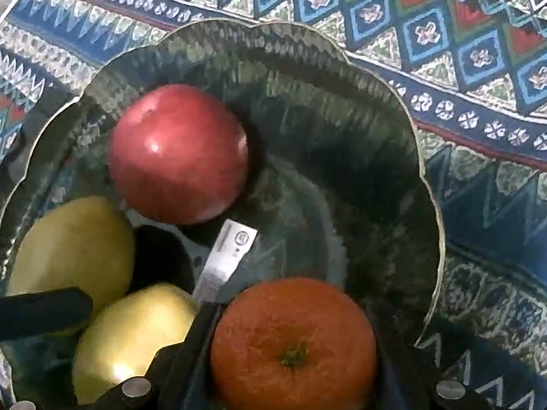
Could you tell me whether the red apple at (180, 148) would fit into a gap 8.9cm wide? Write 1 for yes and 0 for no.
1
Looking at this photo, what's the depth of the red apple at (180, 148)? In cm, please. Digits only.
16.7
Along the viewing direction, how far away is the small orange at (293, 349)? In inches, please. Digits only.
3.4
